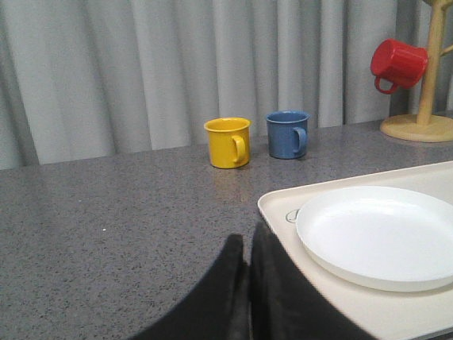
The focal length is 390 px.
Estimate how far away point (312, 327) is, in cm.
6.7
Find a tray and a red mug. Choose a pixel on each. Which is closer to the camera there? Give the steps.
Tray: at (401, 319), depth ≈ 31.4 cm
Red mug: at (399, 63), depth ≈ 67.1 cm
Compare the depths: 31.4 < 67.1
Closer: tray
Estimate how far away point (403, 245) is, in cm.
40.4
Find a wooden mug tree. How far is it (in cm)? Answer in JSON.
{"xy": [424, 126], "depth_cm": 75.6}
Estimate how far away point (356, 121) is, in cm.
85.1
